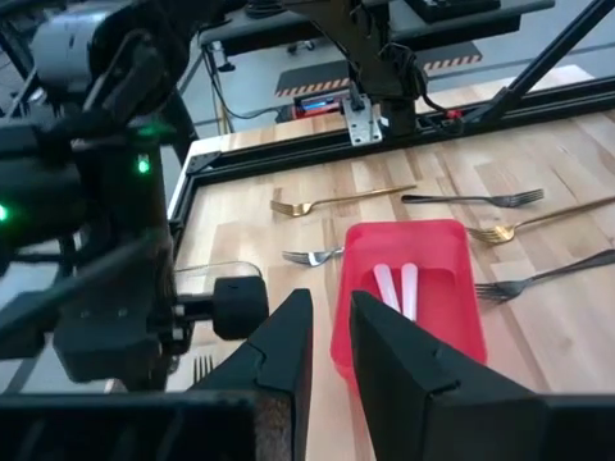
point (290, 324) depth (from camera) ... 8.2 cm
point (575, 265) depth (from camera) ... 45.7 cm
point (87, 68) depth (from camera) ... 21.2 cm
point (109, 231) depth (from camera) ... 24.3 cm
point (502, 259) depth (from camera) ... 48.5 cm
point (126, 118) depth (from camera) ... 21.8 cm
